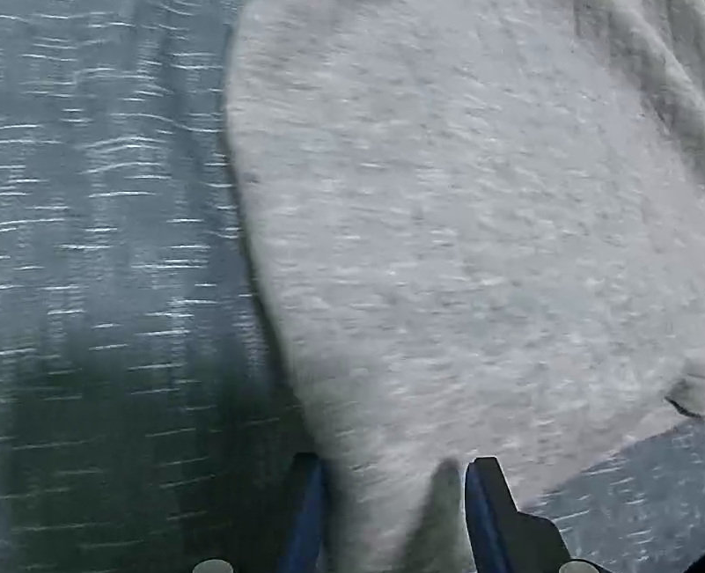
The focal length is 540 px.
The estimated depth of the spot at pixel x=374, y=411 from the camera is 14.3 cm.
The spot at pixel x=97, y=67 lies at roughly 13.7 cm from the camera.
In this photo, of the spot at pixel x=625, y=539 and the spot at pixel x=112, y=81, the one closer to the camera is the spot at pixel x=112, y=81.
From where the picture was taken, the spot at pixel x=77, y=324 is about 11.9 cm away.
